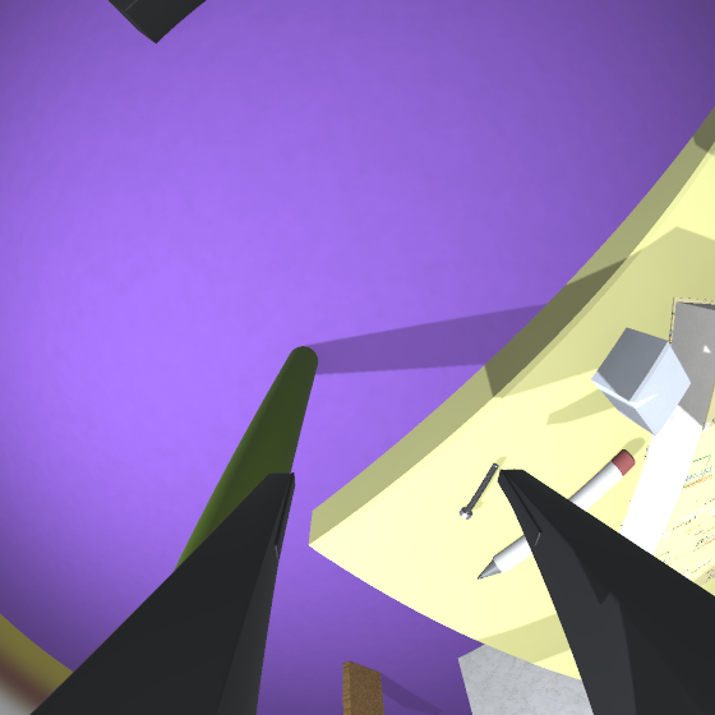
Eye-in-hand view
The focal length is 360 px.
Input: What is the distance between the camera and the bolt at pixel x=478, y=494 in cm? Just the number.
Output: 13.8
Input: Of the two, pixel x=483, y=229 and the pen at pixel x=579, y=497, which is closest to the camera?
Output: pen at pixel x=579, y=497
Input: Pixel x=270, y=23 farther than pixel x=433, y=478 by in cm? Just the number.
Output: 64.6
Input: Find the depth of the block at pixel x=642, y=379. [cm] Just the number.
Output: 10.3
